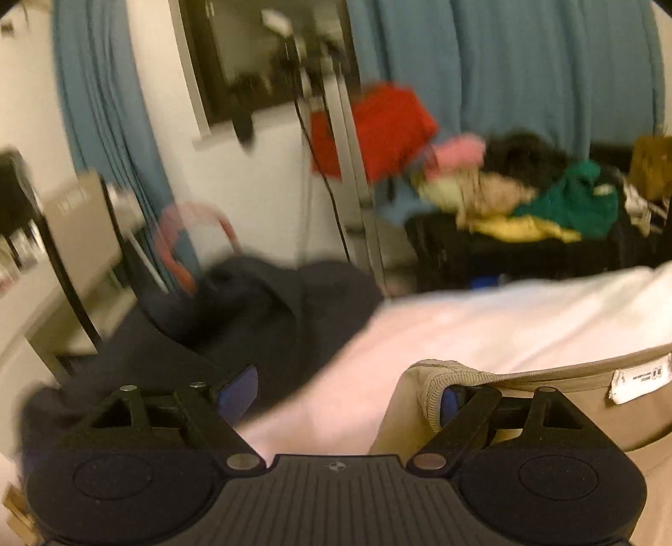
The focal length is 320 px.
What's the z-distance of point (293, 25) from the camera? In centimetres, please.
54 centimetres.
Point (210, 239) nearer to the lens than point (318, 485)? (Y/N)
N.
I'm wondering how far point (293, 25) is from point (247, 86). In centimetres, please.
79 centimetres.
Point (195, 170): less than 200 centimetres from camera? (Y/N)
Y.
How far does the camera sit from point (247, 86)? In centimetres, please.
121 centimetres.
